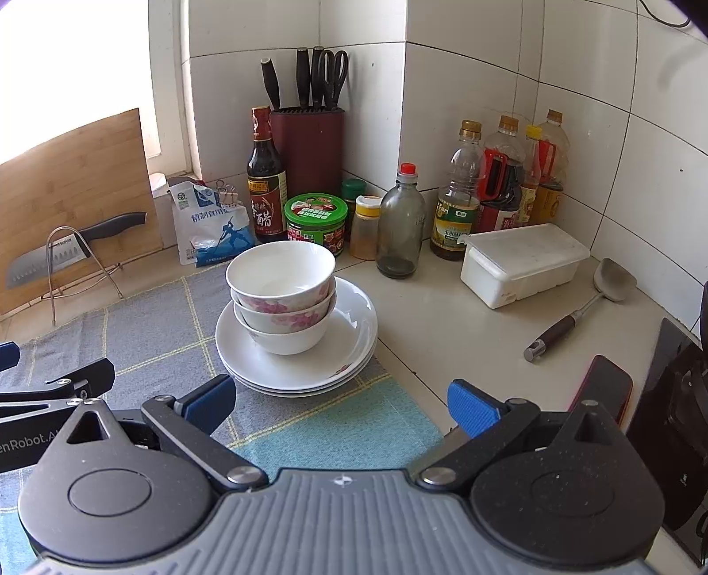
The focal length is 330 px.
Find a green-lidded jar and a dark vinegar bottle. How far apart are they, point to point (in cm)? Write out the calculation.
Green-lidded jar: pixel (315, 221), depth ≈ 49.0 cm
Dark vinegar bottle: pixel (266, 182), depth ≈ 50.7 cm
Difference across the image ≈ 11.3 cm
Depth difference = 50.7 − 49.0 = 1.7 cm
Total distance = √(difference across the image² + depth difference²) = √(11.3² + 1.7²) = 11.4 cm
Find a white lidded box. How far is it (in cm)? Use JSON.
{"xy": [525, 261], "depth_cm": 41.7}
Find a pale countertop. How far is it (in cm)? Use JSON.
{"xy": [443, 327], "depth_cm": 42.3}
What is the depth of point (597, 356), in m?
0.361
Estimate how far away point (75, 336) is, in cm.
38.3
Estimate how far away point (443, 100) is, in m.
0.435
